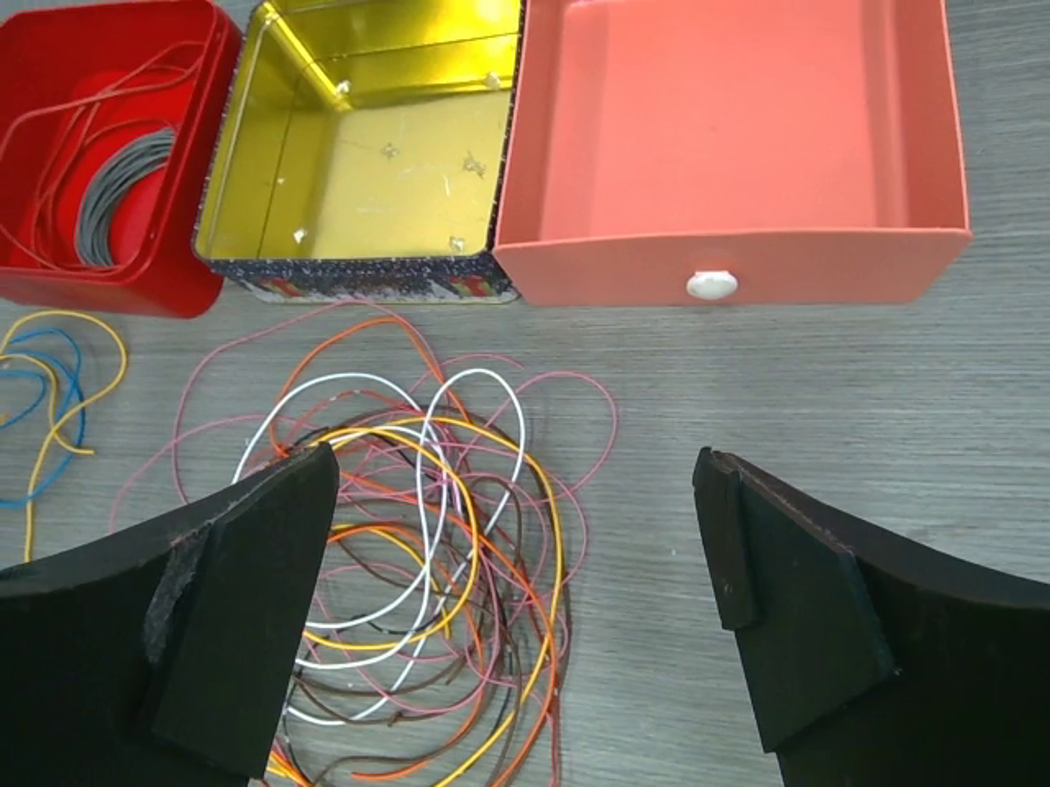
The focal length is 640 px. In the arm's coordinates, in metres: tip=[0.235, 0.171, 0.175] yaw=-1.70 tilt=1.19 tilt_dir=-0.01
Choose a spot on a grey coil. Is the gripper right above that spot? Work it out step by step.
Grey coil: pixel (107, 197)
Spot straight below the gripper: (620, 531)
Error right in the image: about -0.328 m
Error up in the image: about 0.221 m
Image right, in the arm's axes = (cos(yaw), sin(yaw)) = (cos(-1.70), sin(-1.70)) = (-0.129, -0.992)
Image up, in the arm's axes = (-sin(yaw), cos(yaw)) = (0.992, -0.129)
Move = error right * image right + error up * image up = -0.328 * (-0.129, -0.992) + 0.221 * (0.992, -0.129) = (0.262, 0.297) m
New position = tip + move = (0.235, 0.171) + (0.262, 0.297) = (0.497, 0.468) m
Length of the move = sqrt(0.262^2 + 0.297^2) = 0.396 m
Lined up (within 0.02 m)? 0.396 >= 0.02, so no
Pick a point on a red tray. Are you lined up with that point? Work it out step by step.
Red tray: pixel (99, 294)
Spot straight below the gripper: (620, 531)
Error right in the image: about -0.288 m
Error up in the image: about 0.134 m
Image right, in the arm's axes = (cos(yaw), sin(yaw)) = (cos(-1.70), sin(-1.70)) = (-0.129, -0.992)
Image up, in the arm's axes = (-sin(yaw), cos(yaw)) = (0.992, -0.129)
Move = error right * image right + error up * image up = -0.288 * (-0.129, -0.992) + 0.134 * (0.992, -0.129) = (0.170, 0.268) m
New position = tip + move = (0.235, 0.171) + (0.170, 0.268) = (0.405, 0.439) m
Length of the move = sqrt(0.170^2 + 0.268^2) = 0.317 m
Lined up (within 0.02 m)? 0.317 >= 0.02, so no
